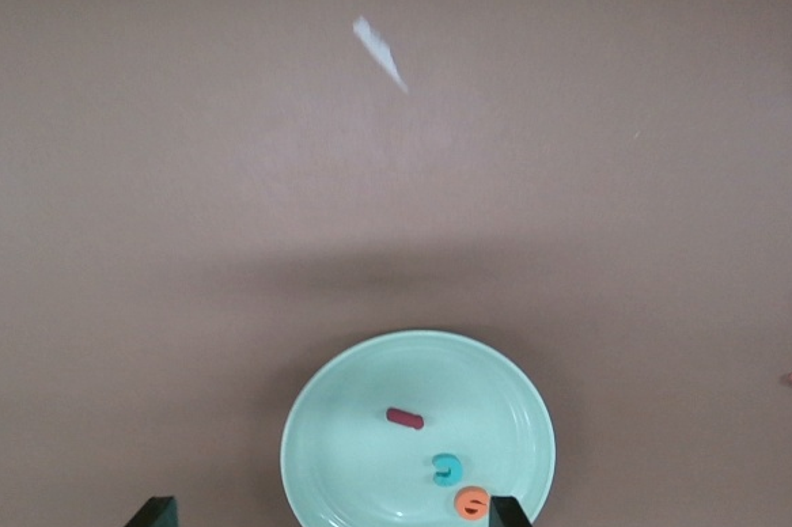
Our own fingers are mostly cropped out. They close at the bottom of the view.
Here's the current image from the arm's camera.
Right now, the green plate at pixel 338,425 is twenty-three centimetres from the gripper tips.
